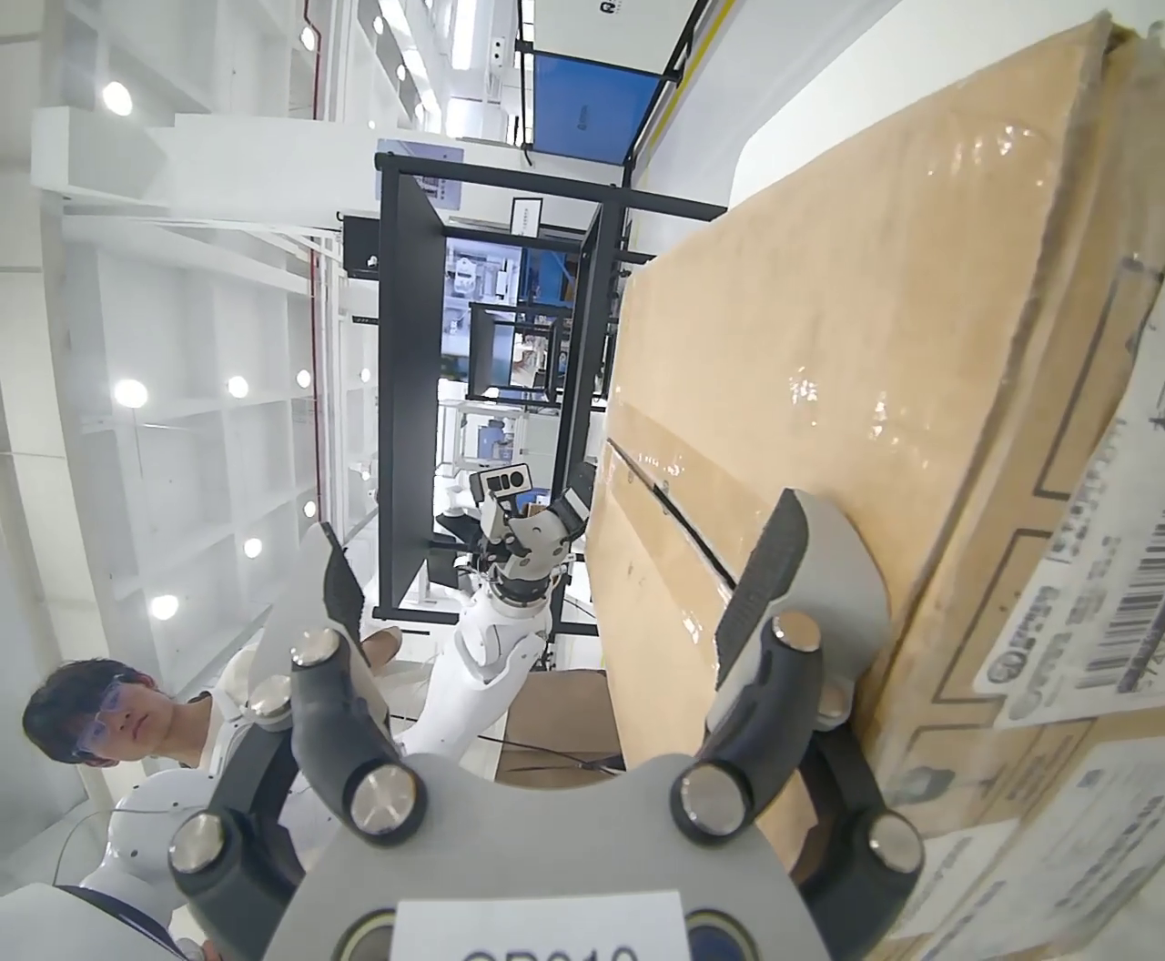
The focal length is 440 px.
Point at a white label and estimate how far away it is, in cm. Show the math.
Position in the image: (612, 925)
Endpoints: (395, 926), (684, 926)
Size in the image = 684 - 395 = 289 px
Physical size ≈ 3.5 cm
Depth = focal length · physical size / size in the image = 440 · 3.5 / 289 = 5.3 cm
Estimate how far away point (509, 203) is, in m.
3.32
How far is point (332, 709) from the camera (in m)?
0.07
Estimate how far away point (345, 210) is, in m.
3.50
